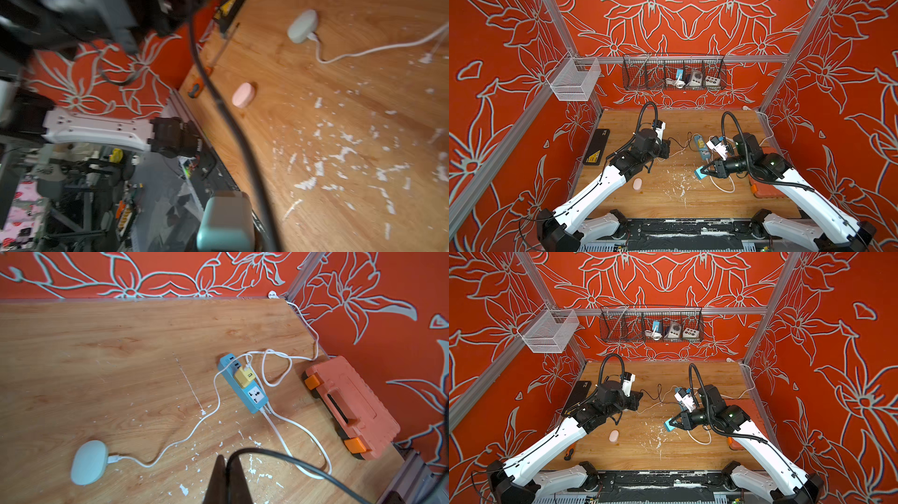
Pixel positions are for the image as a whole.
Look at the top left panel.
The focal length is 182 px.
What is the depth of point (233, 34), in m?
0.559
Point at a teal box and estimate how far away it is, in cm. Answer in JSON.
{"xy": [226, 222], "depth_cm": 8.3}
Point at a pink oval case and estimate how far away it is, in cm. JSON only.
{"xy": [243, 94], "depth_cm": 43.6}
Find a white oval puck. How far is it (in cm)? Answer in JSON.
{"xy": [301, 27], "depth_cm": 37.0}
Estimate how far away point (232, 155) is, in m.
0.448
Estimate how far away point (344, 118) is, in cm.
29.9
